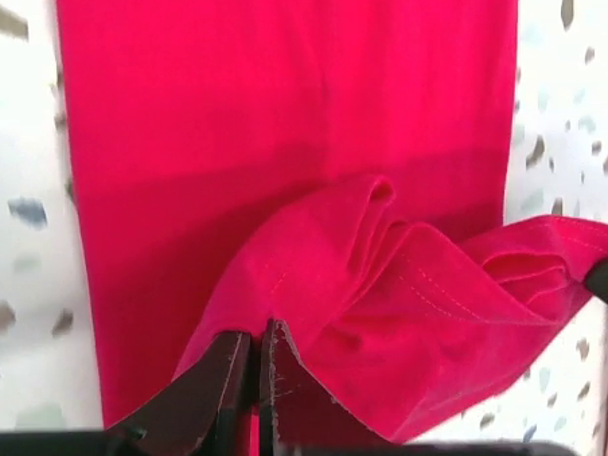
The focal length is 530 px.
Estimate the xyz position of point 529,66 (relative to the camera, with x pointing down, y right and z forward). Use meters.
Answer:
(-0.088, 0.123, 0.291)

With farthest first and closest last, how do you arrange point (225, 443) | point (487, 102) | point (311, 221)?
point (487, 102) > point (311, 221) > point (225, 443)

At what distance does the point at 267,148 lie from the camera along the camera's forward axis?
0.696ft

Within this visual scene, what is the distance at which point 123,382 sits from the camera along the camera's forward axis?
19.6 centimetres

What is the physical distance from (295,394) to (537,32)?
0.899ft

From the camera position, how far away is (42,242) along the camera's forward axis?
0.579 feet

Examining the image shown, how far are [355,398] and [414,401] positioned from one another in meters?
0.026

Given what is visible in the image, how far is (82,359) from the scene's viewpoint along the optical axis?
0.190m

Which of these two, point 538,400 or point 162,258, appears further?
point 538,400

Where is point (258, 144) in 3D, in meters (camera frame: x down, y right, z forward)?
(-0.033, -0.018, 0.210)

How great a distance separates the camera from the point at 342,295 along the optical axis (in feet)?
0.553

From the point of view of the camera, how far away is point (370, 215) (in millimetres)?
174

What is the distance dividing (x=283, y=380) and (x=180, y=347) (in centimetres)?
11.8

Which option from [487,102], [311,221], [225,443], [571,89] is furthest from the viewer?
[571,89]

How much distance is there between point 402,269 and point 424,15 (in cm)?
12.7

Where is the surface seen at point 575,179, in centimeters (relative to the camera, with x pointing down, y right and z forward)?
(-3.0, 16.8, 33.1)

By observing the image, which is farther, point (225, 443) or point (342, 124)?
point (342, 124)

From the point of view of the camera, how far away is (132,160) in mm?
185

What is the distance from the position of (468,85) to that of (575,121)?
0.326 ft

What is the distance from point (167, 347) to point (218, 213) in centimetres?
5.6

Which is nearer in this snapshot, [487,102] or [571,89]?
[487,102]

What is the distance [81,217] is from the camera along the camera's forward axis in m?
0.180

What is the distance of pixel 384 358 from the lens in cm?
20.9
